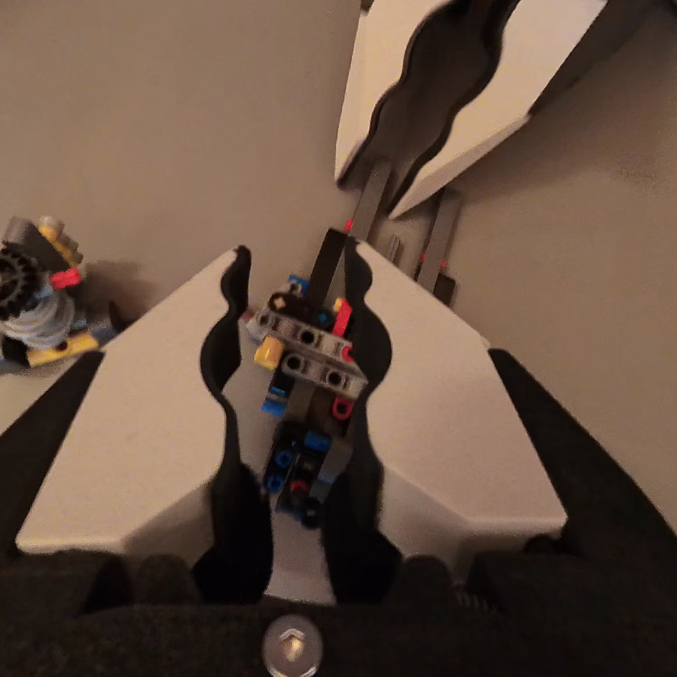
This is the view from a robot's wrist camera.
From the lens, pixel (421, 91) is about 237 mm away.
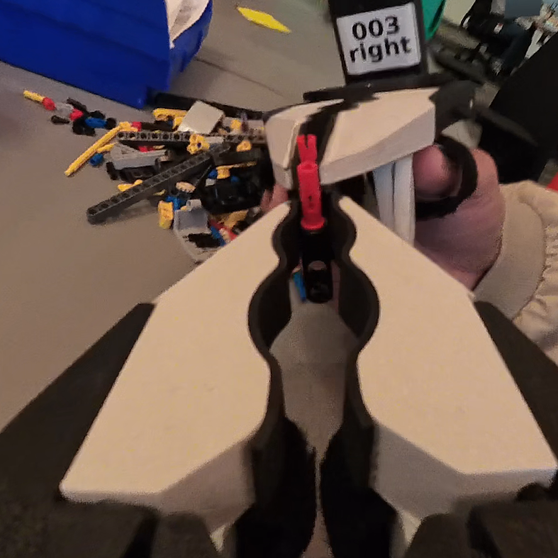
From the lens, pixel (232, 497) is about 72 mm away.
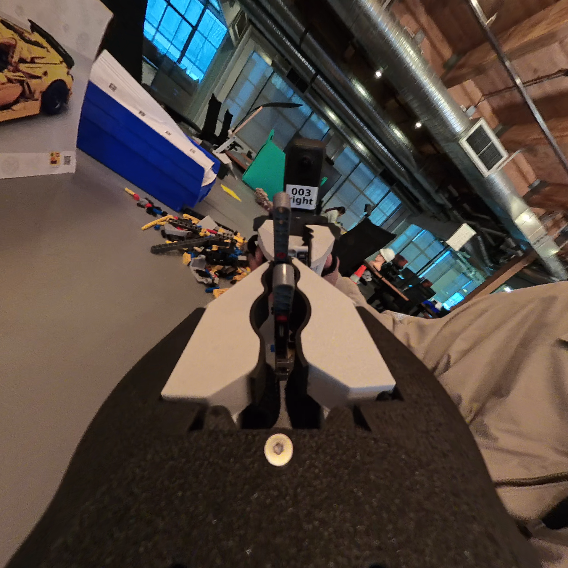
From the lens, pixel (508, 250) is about 4698 mm away.
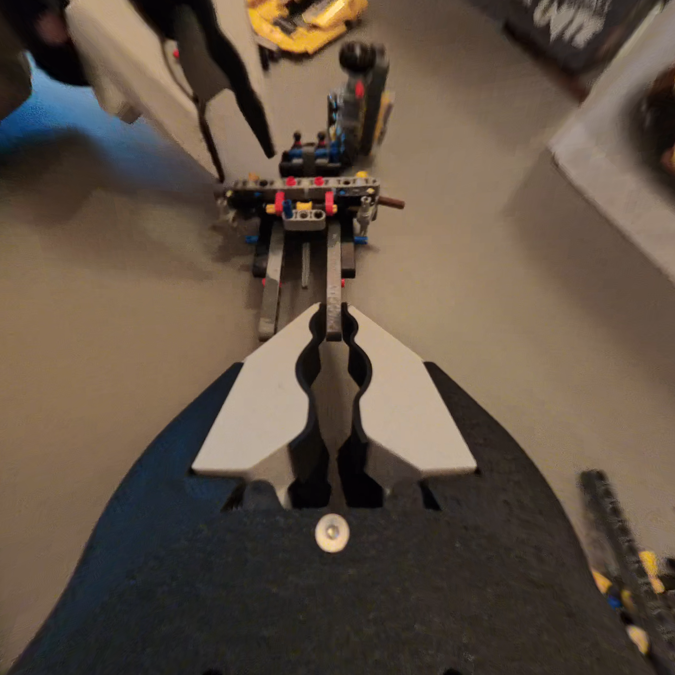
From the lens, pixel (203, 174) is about 206 mm away.
